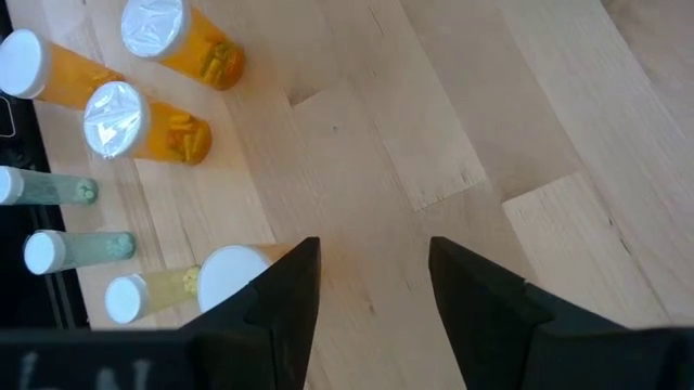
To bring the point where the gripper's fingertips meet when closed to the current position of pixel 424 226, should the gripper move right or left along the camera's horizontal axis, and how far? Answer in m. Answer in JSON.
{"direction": "right", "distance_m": 0.037}

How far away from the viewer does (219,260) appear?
172mm

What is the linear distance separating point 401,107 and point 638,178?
13.2 cm

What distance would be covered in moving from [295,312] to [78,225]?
312mm

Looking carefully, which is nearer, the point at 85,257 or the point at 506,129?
the point at 506,129

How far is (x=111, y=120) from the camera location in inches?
7.88

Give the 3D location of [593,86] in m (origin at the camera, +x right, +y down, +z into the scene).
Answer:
(0.135, -0.060, 0.190)

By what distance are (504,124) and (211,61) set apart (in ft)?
0.628

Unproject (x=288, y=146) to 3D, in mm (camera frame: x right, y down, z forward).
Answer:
(-39, -34, 242)

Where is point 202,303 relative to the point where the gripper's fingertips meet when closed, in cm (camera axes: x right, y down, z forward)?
(-8.2, 3.5, 6.4)

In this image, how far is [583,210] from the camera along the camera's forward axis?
0.188 m

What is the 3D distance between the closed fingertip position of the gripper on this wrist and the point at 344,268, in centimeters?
12.0

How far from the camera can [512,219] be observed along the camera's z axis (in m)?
0.198

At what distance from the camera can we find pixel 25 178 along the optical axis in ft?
0.791

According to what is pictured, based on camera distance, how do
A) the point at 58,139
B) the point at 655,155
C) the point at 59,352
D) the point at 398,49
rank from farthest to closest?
1. the point at 58,139
2. the point at 398,49
3. the point at 655,155
4. the point at 59,352

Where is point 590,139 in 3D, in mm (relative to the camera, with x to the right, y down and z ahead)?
(133, -31, 189)

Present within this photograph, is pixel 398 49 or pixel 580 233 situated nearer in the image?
pixel 580 233

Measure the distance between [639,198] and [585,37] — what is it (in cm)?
9.2

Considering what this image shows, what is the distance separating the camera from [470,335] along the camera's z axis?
0.080m

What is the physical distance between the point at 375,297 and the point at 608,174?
0.481ft

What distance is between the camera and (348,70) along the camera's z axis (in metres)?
0.232

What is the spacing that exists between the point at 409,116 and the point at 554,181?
90 millimetres

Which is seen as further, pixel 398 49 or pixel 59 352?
pixel 398 49

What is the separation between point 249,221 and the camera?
0.812 ft

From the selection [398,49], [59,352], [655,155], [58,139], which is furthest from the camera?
[58,139]

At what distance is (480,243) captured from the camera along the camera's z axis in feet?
0.664

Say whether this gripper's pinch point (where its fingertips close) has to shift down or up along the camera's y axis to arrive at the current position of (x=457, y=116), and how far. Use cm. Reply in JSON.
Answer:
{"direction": "up", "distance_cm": 6.6}
